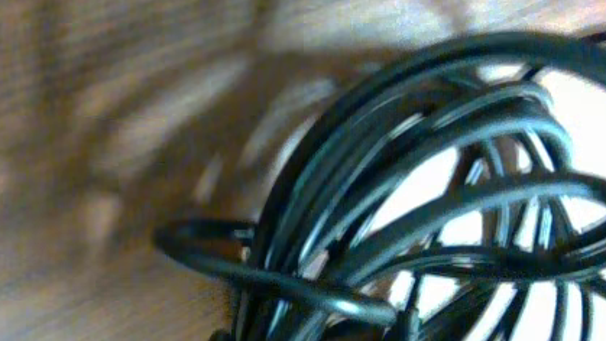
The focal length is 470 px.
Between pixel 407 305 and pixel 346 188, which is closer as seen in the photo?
pixel 346 188

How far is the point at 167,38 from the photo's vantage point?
0.079m

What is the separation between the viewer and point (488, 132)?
10.8cm

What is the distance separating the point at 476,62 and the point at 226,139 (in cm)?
5.7

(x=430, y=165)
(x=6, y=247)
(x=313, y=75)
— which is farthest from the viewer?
(x=430, y=165)

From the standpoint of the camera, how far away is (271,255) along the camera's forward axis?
0.088m

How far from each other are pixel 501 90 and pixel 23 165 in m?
0.098

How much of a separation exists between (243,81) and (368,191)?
33 mm

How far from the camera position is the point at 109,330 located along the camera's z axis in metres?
0.088

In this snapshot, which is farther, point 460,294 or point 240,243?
point 460,294

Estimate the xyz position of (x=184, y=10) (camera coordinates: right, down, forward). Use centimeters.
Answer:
(-2.0, -2.7, 7.9)

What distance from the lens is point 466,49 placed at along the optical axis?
0.103 m

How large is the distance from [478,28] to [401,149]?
0.038 metres

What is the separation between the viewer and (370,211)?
0.100 m

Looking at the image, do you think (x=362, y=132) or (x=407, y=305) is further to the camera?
(x=407, y=305)

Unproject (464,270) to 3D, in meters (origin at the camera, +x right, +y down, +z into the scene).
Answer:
(0.040, 0.025, 0.119)

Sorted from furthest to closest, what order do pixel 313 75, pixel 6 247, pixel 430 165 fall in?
pixel 430 165 → pixel 313 75 → pixel 6 247

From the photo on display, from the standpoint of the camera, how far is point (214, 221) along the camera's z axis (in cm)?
9.3

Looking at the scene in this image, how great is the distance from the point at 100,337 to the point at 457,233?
0.300ft

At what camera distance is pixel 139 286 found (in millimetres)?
89

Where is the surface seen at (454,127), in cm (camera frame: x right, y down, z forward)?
(3.2, -0.9, 10.4)

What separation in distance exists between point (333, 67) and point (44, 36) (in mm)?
53

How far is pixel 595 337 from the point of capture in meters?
0.190
